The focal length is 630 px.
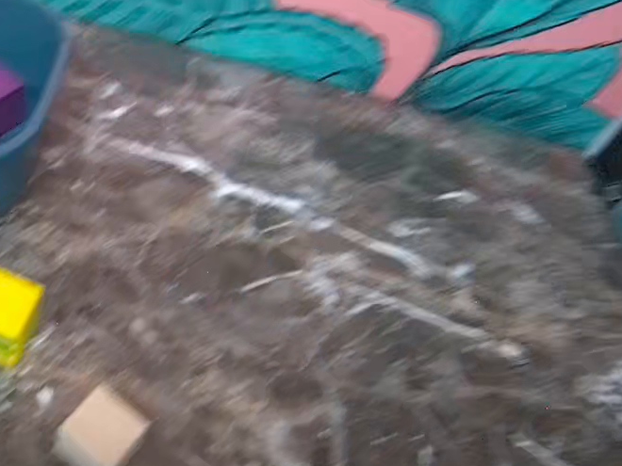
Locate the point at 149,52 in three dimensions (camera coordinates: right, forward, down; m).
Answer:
(-0.129, 0.500, -0.136)

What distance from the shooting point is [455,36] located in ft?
1.928

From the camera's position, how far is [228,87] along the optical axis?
1.665 feet

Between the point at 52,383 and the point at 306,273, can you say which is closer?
the point at 52,383

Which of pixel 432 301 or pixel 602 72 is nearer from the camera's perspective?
pixel 432 301

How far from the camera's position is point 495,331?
43.9 centimetres

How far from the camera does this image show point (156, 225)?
387 mm

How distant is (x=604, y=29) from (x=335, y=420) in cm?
39.3

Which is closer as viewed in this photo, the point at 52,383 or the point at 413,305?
the point at 52,383

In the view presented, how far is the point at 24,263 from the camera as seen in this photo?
0.329 m

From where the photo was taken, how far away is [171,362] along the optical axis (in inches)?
13.00

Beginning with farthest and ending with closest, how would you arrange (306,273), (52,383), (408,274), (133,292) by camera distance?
(408,274) > (306,273) > (133,292) > (52,383)

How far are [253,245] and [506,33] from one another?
30.0 cm

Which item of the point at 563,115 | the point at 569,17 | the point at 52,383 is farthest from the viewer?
the point at 563,115

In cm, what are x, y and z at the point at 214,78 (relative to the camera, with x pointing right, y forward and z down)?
(-7.8, 50.9, -11.4)

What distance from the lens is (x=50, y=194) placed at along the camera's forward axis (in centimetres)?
36.9

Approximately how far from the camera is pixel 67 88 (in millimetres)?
437

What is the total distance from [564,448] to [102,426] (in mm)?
252

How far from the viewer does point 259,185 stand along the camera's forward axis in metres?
0.447

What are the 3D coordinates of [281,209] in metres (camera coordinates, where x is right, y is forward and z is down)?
(-0.023, 0.440, -0.014)

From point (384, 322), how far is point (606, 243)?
0.206 metres

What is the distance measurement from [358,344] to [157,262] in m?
0.121

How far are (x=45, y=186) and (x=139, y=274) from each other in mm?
83
